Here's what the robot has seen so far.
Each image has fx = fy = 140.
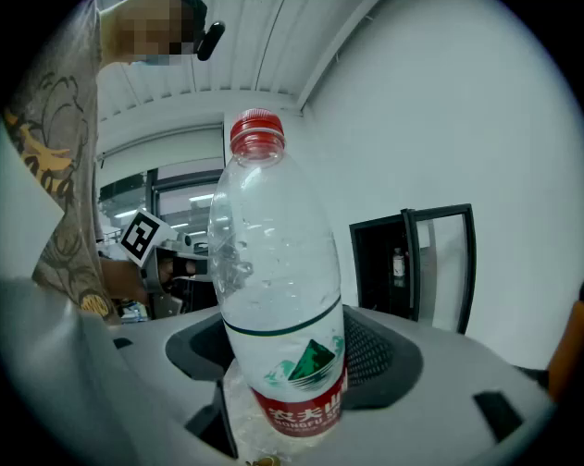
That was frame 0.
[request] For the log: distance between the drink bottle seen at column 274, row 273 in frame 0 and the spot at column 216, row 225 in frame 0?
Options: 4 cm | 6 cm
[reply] 4 cm
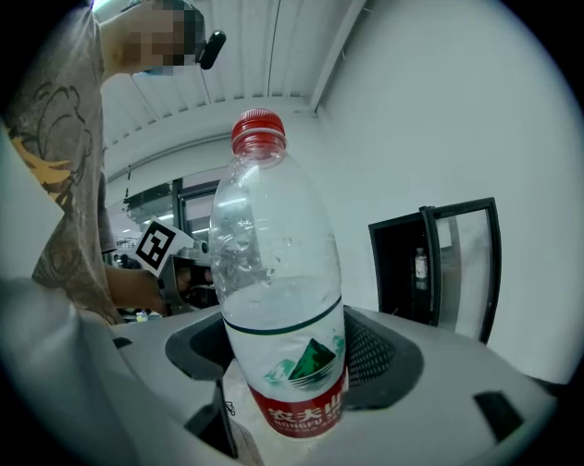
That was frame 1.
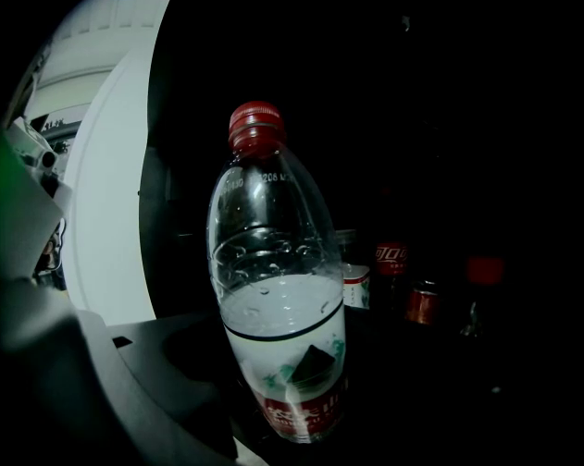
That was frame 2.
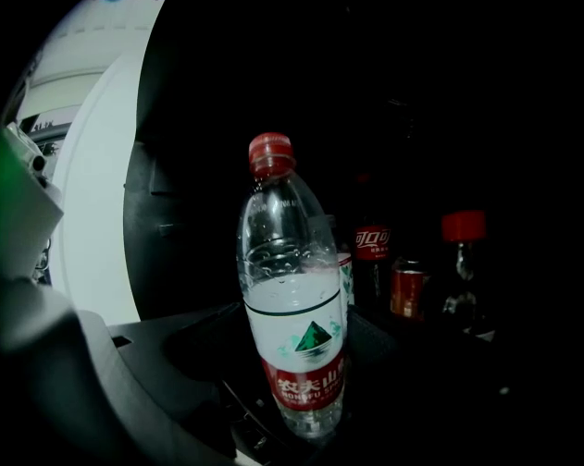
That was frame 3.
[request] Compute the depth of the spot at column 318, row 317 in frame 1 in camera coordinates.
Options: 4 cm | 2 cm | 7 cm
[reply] 7 cm
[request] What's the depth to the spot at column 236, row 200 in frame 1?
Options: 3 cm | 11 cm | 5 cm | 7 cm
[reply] 7 cm
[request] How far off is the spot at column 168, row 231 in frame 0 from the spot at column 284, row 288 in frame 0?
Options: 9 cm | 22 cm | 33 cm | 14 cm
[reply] 22 cm
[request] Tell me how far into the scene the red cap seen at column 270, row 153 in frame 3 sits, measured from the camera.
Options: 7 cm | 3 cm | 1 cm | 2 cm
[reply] 7 cm
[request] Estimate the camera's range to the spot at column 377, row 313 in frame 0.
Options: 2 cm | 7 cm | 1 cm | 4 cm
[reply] 7 cm
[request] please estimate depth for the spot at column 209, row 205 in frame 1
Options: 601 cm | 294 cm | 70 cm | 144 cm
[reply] 144 cm
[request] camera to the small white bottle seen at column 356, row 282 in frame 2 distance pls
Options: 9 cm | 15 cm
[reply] 15 cm
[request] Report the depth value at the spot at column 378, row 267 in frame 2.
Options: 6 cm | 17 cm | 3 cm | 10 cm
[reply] 17 cm
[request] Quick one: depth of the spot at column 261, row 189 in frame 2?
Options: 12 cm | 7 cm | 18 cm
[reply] 7 cm
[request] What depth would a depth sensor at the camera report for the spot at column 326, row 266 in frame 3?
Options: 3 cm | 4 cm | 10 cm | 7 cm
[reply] 7 cm
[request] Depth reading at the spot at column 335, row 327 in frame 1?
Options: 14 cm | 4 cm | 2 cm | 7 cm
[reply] 7 cm
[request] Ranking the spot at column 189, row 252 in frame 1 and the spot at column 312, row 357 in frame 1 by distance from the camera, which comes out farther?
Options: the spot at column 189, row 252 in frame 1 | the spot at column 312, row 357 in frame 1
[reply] the spot at column 189, row 252 in frame 1
